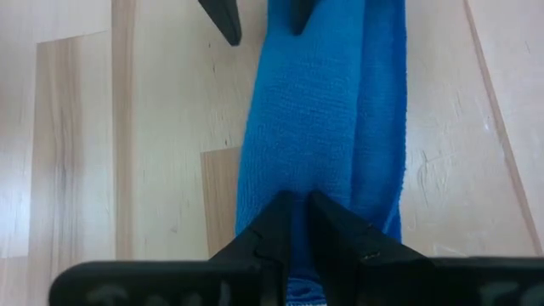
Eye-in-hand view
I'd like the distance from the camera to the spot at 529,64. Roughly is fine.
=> around 108 millimetres
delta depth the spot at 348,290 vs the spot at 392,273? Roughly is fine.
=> around 20 millimetres
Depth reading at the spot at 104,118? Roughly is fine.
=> around 123 millimetres
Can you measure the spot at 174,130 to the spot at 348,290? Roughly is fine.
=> around 91 millimetres
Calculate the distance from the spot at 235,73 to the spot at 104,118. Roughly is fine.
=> around 62 millimetres
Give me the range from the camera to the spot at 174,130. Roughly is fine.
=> around 118 millimetres
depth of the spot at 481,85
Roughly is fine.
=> around 108 millimetres
